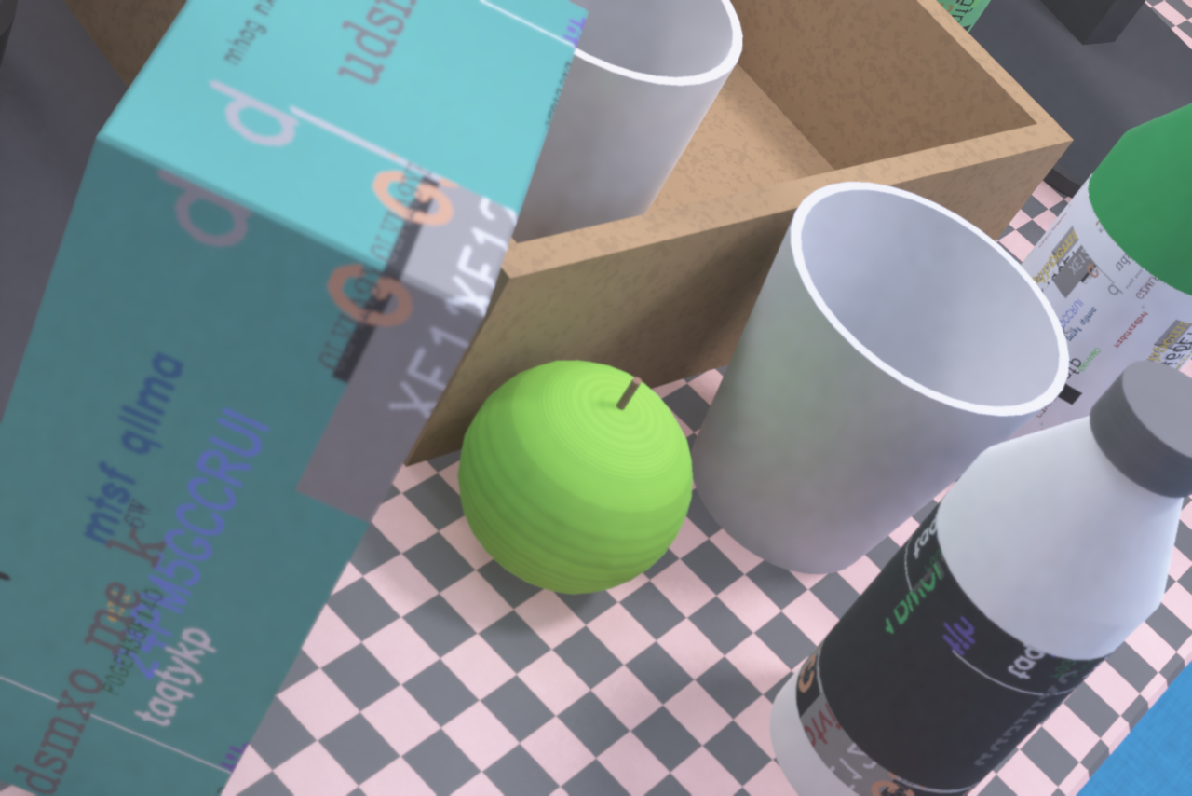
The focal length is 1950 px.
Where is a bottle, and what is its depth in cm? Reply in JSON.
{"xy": [996, 602], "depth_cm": 45.5}
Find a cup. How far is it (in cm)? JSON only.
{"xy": [844, 418], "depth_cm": 52.0}
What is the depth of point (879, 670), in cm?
48.5
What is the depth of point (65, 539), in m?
0.367
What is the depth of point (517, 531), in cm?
49.4
